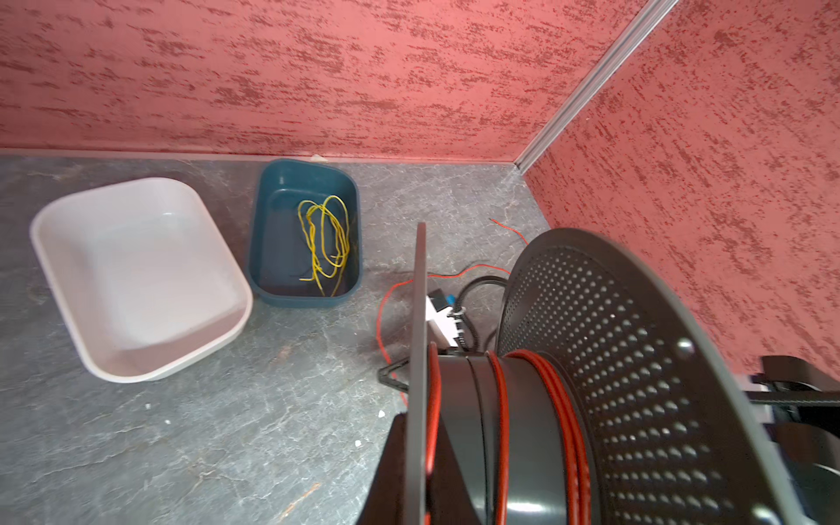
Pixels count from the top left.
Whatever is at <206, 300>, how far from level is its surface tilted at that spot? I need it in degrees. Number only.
3
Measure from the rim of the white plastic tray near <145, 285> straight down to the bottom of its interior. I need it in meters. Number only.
0.064
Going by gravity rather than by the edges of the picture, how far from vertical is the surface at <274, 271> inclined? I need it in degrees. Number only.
88
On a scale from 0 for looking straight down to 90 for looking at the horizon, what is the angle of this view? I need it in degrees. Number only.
37
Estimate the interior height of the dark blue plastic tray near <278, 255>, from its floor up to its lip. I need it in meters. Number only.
0.062
